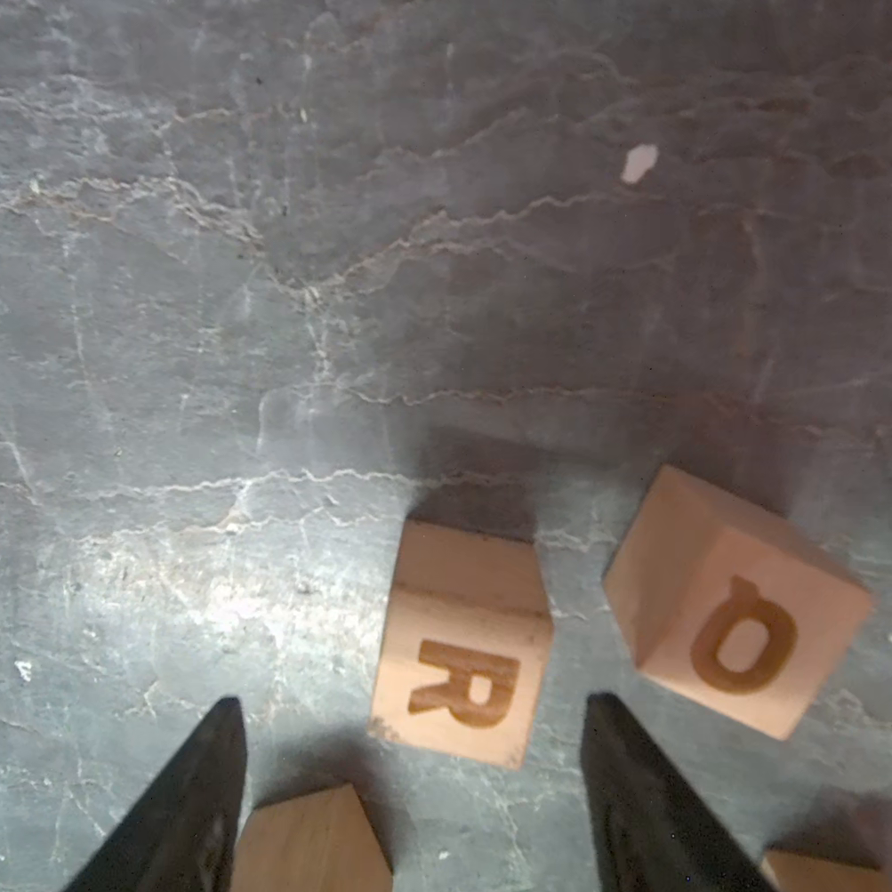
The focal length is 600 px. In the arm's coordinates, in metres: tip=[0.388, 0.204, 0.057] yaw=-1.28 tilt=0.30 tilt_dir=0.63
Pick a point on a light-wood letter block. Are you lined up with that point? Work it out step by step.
Light-wood letter block: at (469, 633)
Where the gripper would land: (421, 675)
Offset right in the picture ≈ 0.009 m
Offset up in the picture ≈ 0.009 m
Picture right, in the arm's axes = (cos(yaw), sin(yaw)) = (cos(-1.28), sin(-1.28)) = (0.287, -0.958)
Picture up, in the arm's axes = (-sin(yaw), cos(yaw)) = (0.958, 0.287)
Move = offset right · picture right + offset up · picture up = 0.009 · (0.287, -0.958) + 0.009 · (0.958, 0.287) = (0.011, -0.006) m
Goal = tip + move = (0.388, 0.204) + (0.011, -0.006) = (0.399, 0.198) m
Length of the move = √(0.011² + (-0.006)²) = 0.013 m
Lined up (within 0.02 m)? 0.013 < 0.02, so yes
